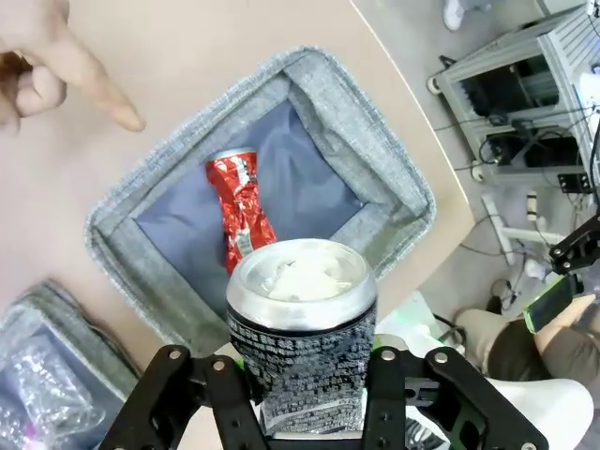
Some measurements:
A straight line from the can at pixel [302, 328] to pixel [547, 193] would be 211.0 centimeters long.
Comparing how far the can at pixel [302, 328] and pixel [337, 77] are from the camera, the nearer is the can at pixel [302, 328].
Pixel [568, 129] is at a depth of 94.5 centimeters.
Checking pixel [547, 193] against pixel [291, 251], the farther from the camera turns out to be pixel [547, 193].
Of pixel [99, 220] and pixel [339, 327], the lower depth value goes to pixel [339, 327].
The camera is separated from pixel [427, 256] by 45.5 centimeters.
